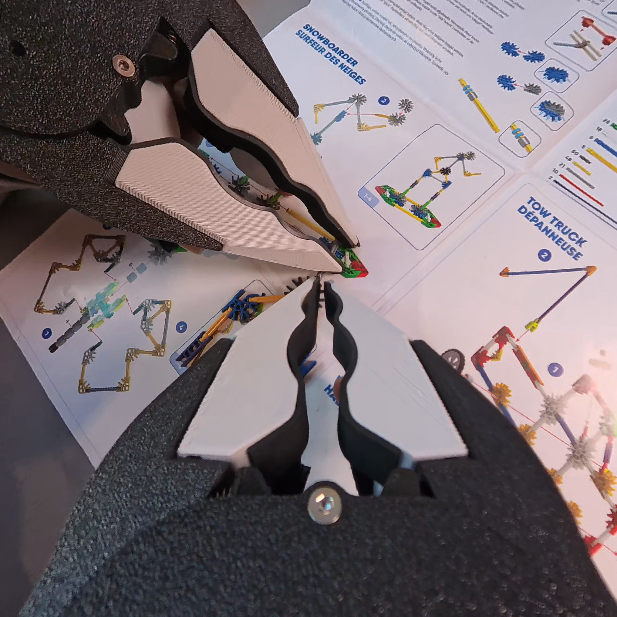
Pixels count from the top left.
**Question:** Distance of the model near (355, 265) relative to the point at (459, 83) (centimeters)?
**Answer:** 12.9

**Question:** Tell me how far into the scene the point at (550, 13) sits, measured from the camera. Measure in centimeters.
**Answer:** 17.7

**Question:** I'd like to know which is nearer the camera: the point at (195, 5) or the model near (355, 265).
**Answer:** point at (195, 5)

